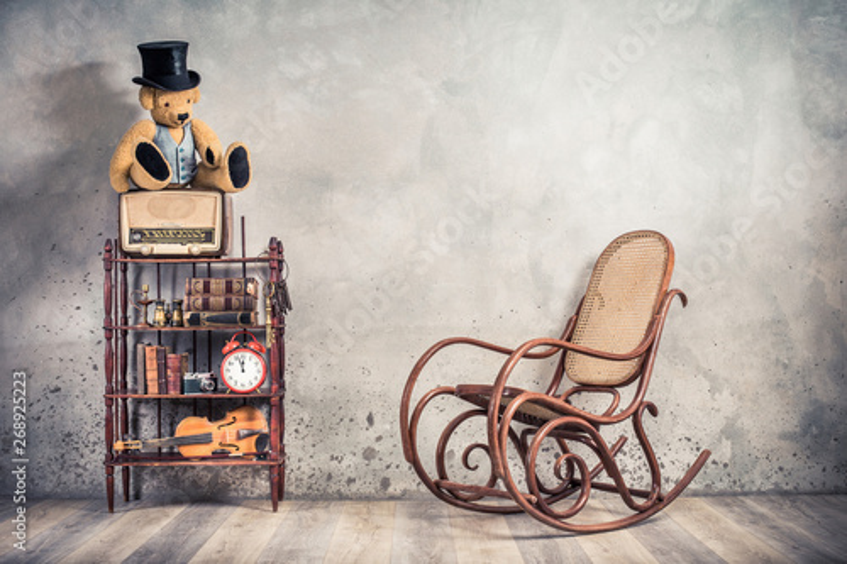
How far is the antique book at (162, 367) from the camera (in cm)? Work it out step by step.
Endpoints: (161, 346), (161, 394)
True span: about 19.0 cm
Apparent span = 394 - 346 = 48 px
Focal length: about 690 px
Depth = focal length * true span / apparent span = 690 * 19.0 / 48 = 273.1 cm
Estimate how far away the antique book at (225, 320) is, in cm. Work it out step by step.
Endpoints: (183, 319), (258, 319)
True span: about 29.3 cm
Apparent span = 258 - 183 = 75 px
Depth = focal length * true span / apparent span = 690 * 29.3 / 75 = 269.6 cm
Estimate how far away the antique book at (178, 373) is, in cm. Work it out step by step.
Endpoints: (177, 353), (178, 394)
True span: about 16.2 cm
Apparent span = sqrt((178 - 177)^2 + (394 - 353)^2) = 41 px
Depth = focal length * true span / apparent span = 690 * 16.2 / 41 = 272.6 cm
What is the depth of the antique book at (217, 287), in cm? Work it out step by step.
Endpoints: (185, 285), (258, 287)
True span: about 29.0 cm
Apparent span = sqrt((258 - 185)^2 + (287 - 285)^2) = 73 px
Depth = focal length * true span / apparent span = 690 * 29.0 / 73 = 274.1 cm
